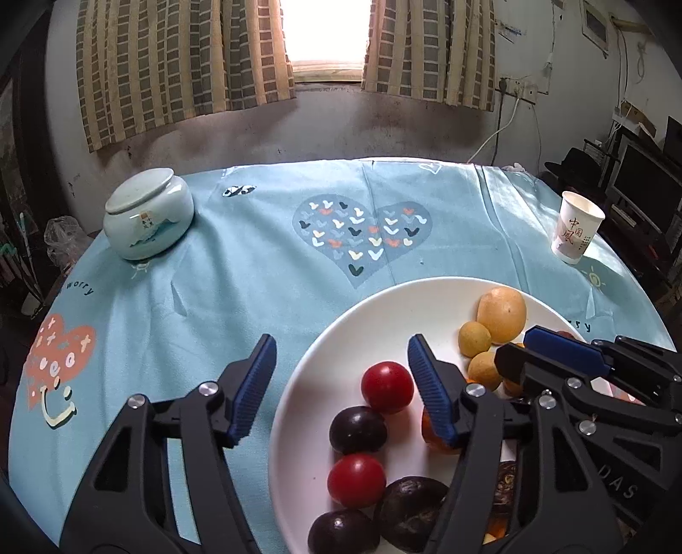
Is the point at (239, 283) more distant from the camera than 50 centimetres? no
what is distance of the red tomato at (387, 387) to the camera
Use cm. about 13.6 centimetres
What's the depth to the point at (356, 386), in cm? about 15.8 centimetres
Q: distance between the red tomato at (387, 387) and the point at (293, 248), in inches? about 7.1 inches
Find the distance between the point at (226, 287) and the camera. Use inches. about 9.0 inches
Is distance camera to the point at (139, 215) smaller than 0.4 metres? yes
